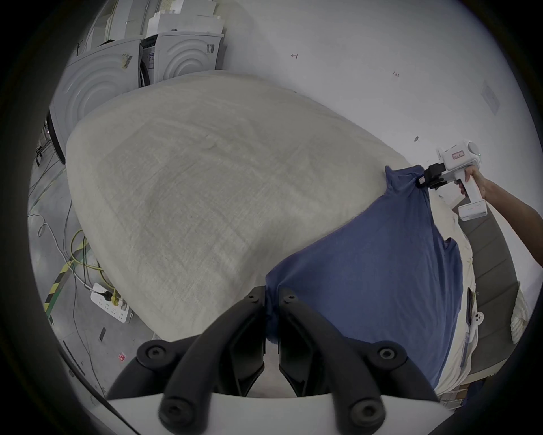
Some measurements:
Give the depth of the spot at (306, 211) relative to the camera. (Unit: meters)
0.239
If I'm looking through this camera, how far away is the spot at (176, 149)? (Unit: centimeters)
23.8
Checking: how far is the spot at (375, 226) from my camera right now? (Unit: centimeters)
26.0
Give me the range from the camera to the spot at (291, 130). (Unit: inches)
15.1
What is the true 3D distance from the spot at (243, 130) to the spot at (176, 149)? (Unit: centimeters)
15.5
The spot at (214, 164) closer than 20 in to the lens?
Yes.
